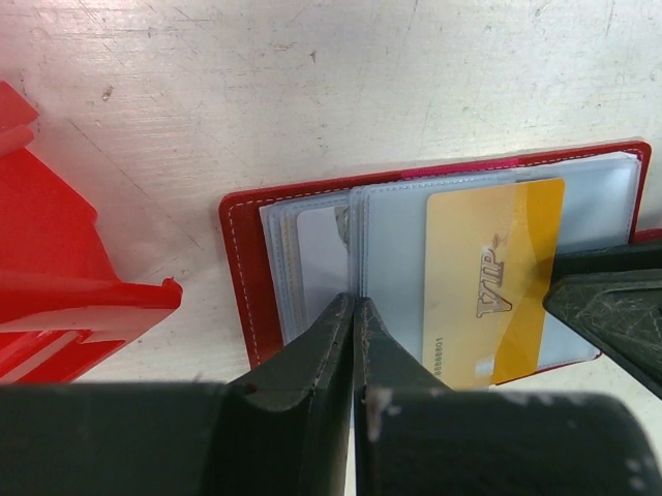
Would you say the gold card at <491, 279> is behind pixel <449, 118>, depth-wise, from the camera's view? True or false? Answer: True
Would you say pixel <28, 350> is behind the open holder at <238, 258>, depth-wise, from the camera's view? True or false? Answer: False
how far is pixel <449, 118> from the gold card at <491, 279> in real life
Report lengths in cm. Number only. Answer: 6.3
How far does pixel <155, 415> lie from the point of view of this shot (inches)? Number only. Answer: 1.3
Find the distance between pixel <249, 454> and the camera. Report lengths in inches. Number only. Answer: 1.5
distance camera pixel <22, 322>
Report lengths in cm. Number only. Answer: 7.5
